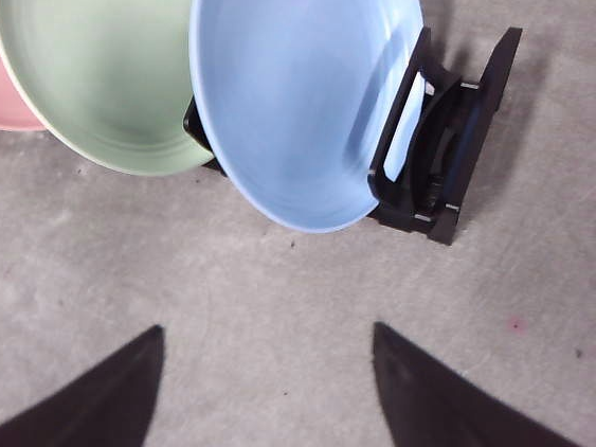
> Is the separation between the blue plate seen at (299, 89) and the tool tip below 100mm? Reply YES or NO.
NO
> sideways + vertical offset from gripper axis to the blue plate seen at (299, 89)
20mm right, 43mm up
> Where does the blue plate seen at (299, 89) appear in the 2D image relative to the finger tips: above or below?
above
